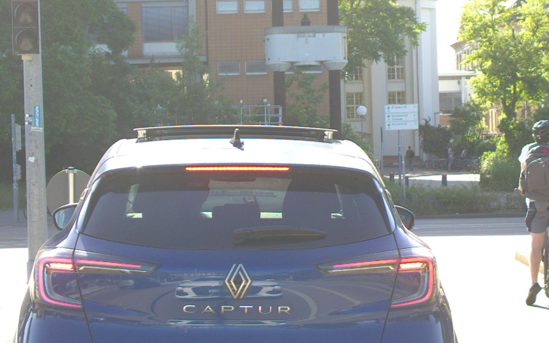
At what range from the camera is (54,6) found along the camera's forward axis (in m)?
54.4

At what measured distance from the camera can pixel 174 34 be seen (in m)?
79.6

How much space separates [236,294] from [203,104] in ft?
120

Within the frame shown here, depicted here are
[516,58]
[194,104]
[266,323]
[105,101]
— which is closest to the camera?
[266,323]

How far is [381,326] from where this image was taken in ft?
16.2

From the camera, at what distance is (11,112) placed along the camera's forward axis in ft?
169

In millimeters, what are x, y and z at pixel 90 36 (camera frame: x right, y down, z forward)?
(-7396, -5387, 54068)

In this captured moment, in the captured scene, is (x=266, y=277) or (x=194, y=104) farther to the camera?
(x=194, y=104)

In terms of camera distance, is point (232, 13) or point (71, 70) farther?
point (232, 13)

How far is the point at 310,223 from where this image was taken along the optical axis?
16.2 ft

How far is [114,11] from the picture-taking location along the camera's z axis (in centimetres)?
5485

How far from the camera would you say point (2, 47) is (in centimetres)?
5238

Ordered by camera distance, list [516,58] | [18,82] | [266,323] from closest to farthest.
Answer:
[266,323], [18,82], [516,58]

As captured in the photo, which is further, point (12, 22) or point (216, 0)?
point (216, 0)

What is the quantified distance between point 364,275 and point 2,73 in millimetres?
48104

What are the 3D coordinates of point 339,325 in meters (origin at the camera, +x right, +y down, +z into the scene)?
(0.24, 0.56, 4.91)

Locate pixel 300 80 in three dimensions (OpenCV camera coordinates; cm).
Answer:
(130, -453, 6726)

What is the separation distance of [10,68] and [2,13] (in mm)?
2138

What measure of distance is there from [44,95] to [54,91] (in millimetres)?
981

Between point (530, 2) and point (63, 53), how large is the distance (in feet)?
93.7

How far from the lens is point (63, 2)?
54.2 metres

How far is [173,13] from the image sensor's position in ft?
261

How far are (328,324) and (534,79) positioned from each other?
7416cm
